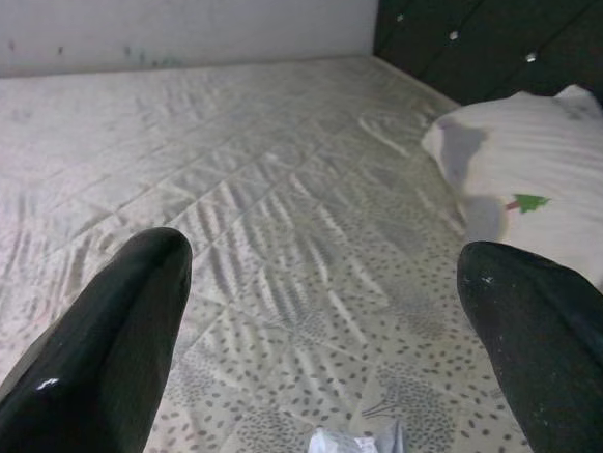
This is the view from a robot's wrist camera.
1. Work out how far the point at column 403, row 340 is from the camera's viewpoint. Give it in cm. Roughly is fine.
50 centimeters.
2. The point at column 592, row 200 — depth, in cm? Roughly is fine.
51 centimeters.
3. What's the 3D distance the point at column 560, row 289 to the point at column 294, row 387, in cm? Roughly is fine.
41 centimeters.
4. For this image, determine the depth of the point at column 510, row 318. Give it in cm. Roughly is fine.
8 centimeters.
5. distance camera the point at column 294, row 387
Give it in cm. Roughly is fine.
45 centimeters.
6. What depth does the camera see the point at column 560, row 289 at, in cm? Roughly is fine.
7 centimeters.
